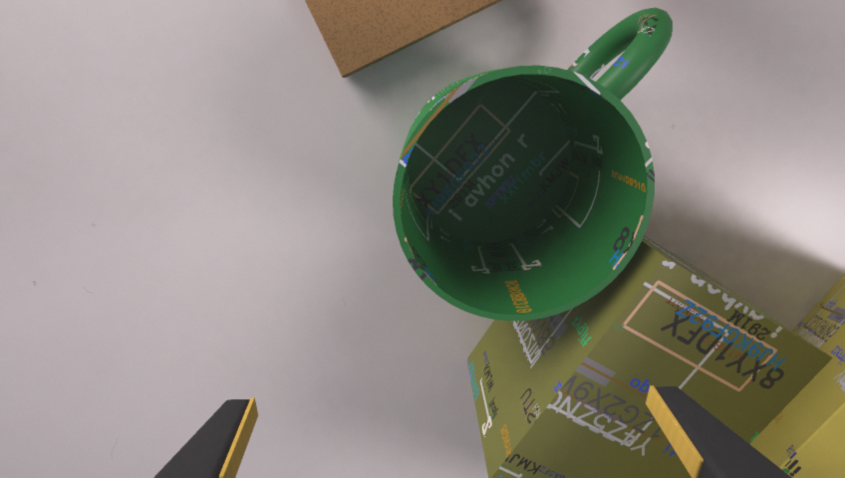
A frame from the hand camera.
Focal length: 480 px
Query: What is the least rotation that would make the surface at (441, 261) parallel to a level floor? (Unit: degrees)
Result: 89
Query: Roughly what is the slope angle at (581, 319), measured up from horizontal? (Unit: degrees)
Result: 90
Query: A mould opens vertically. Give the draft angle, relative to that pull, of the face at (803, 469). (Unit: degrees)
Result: 51
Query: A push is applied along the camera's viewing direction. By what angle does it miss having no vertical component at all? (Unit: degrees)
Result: 71
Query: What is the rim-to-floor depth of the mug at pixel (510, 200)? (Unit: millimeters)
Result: 71
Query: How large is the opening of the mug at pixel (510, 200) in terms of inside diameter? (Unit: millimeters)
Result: 77
